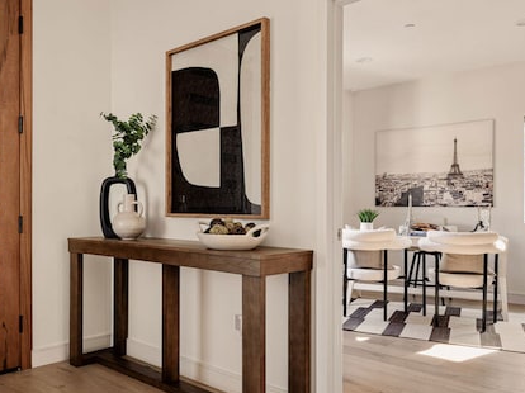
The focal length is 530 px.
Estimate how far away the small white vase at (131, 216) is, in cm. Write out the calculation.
Edge pixels: (128, 193), (128, 240)
Physical size: about 29.1 cm
Apparent size = 240 - 193 = 47 px
Distance from the camera = focal length * physical size / apparent size = 530 * 29.1 / 47 = 328.1 cm
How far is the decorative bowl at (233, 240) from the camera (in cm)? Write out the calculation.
Edge pixels: (199, 241), (268, 232)
Physical size: about 33.8 cm
Apparent size = sqrt((268 - 199)^2 + (241 - 232)^2) = 70 px
Distance from the camera = focal length * physical size / apparent size = 530 * 33.8 / 70 = 255.9 cm
